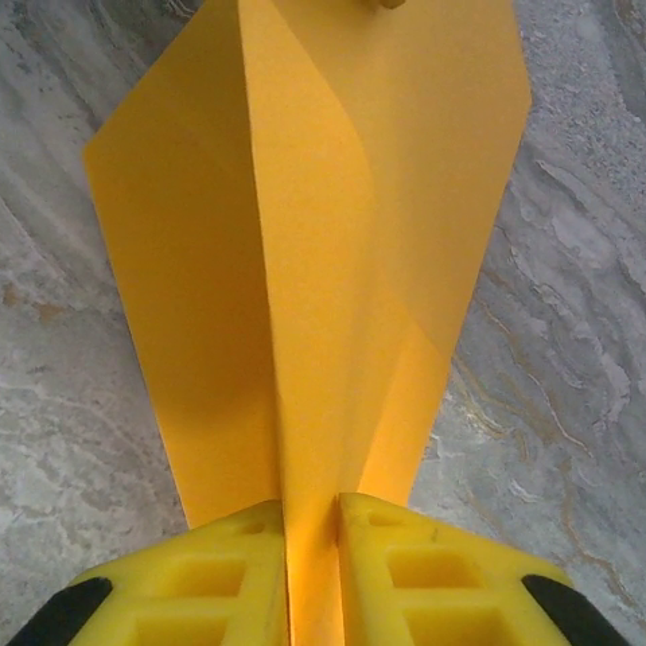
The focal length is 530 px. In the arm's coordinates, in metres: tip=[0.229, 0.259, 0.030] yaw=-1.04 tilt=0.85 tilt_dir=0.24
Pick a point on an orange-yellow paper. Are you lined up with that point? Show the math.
Orange-yellow paper: pixel (298, 178)
Spot straight below the gripper: (318, 522)
Error right in the picture ≈ -0.002 m
Error up in the picture ≈ 0.075 m
Picture right, in the arm's axes = (cos(yaw), sin(yaw)) = (cos(-1.04), sin(-1.04)) = (0.506, -0.862)
Picture up, in the arm's axes = (-sin(yaw), cos(yaw)) = (0.862, 0.506)
Move = error right × picture right + error up × picture up = -0.002 × (0.506, -0.862) + 0.075 × (0.862, 0.506) = (0.064, 0.040) m
Goal = tip + move = (0.229, 0.259) + (0.064, 0.040) = (0.293, 0.299) m
Length of the move = √(0.064² + 0.040²) = 0.075 m
Lined up (within 0.02 m)? 0.075 ≥ 0.02, so no
